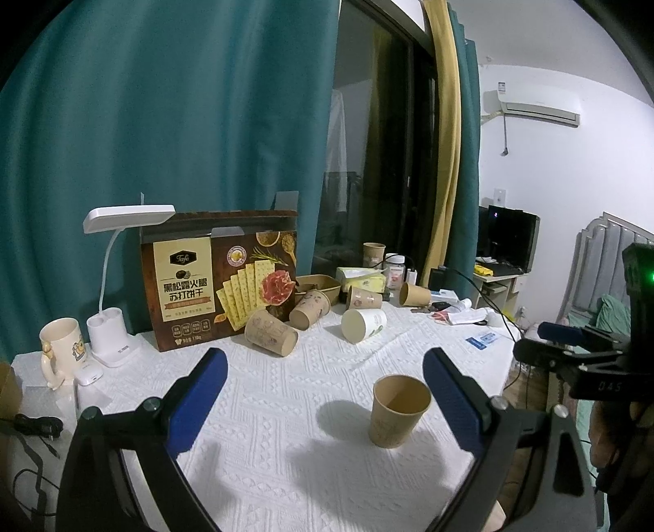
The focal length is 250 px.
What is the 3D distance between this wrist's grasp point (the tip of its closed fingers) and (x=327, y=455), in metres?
0.222

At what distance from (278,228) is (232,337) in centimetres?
25.0

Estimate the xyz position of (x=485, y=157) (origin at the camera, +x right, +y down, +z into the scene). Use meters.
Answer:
(1.475, -1.101, 1.759)

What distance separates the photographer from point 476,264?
1320 millimetres

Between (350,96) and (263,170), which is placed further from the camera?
(350,96)

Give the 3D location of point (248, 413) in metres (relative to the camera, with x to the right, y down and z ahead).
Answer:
(-0.108, 0.192, 0.309)

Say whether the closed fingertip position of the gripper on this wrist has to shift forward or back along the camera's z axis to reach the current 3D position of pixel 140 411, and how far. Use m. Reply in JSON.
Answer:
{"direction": "back", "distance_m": 0.072}

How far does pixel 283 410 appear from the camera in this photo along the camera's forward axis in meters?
0.325

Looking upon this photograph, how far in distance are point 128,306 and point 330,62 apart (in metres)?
0.777

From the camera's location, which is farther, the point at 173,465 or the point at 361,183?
the point at 361,183

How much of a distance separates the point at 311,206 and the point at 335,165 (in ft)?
3.324

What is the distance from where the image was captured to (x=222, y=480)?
0.640ft

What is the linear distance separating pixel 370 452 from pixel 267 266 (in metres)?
0.398

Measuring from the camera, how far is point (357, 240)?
4.831 ft

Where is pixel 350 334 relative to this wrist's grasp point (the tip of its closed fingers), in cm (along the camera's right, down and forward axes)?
(5.6, 8.4, 38.8)

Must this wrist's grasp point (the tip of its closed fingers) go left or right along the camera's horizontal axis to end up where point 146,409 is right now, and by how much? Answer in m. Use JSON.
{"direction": "left", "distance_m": 0.059}

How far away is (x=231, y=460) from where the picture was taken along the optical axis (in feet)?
0.739

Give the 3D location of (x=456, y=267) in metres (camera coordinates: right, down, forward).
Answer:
(0.678, -0.054, 1.166)

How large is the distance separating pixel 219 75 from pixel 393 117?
1109 millimetres

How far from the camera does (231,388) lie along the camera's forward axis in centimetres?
35.1

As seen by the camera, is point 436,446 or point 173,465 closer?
point 173,465

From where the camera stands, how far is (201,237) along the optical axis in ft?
1.343

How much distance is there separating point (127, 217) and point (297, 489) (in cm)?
38.7

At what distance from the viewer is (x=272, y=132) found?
0.529 m

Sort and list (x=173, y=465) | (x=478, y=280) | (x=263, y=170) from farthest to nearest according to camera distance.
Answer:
(x=478, y=280)
(x=263, y=170)
(x=173, y=465)

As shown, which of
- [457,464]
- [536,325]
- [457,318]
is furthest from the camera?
[536,325]

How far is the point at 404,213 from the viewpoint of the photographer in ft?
4.118
